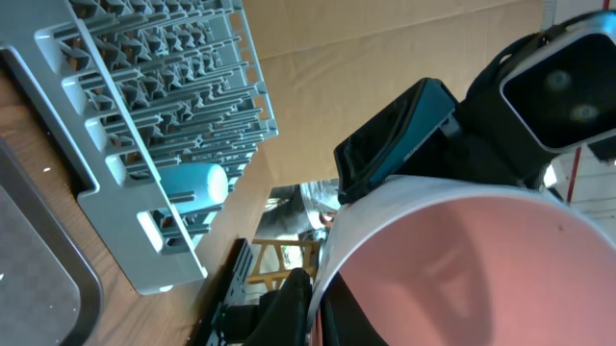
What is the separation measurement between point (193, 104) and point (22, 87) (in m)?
0.30

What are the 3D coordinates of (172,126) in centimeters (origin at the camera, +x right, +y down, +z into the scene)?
(-22.5, -7.7, 51.0)

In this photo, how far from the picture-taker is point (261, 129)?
73.2 centimetres

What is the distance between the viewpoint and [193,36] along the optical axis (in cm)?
60.4

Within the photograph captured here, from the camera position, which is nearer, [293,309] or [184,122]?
[293,309]

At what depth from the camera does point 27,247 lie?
0.925 feet

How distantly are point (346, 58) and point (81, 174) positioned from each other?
2.234 feet

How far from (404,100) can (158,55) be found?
1.567 feet

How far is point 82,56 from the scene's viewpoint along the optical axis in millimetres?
274

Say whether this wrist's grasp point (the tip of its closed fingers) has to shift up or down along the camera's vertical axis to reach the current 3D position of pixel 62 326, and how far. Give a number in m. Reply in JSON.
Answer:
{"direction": "down", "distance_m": 0.115}

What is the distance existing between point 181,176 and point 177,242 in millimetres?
94

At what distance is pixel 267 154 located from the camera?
977mm

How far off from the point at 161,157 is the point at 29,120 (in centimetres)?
13.5

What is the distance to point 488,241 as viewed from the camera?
9.6 cm

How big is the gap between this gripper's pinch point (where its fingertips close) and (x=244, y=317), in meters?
0.49

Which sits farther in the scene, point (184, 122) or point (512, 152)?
point (184, 122)

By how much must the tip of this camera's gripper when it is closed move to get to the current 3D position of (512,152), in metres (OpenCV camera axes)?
(0.100, -0.044, 0.056)

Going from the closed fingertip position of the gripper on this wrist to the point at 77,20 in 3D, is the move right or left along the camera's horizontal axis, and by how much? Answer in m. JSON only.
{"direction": "left", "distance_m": 0.192}

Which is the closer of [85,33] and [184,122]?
[85,33]

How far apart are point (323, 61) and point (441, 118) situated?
752 millimetres

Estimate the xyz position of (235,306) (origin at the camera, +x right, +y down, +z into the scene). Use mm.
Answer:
(-134, 237, 555)

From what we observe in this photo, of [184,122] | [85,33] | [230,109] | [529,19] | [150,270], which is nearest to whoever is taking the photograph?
[85,33]

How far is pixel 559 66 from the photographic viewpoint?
129 mm

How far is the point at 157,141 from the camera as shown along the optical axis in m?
0.47

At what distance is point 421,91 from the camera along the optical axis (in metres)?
0.14

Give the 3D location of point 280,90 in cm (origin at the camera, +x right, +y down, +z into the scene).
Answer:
(-8.5, -23.4, 88.4)

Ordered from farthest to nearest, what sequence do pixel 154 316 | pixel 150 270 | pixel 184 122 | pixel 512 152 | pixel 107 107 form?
1. pixel 184 122
2. pixel 154 316
3. pixel 150 270
4. pixel 107 107
5. pixel 512 152
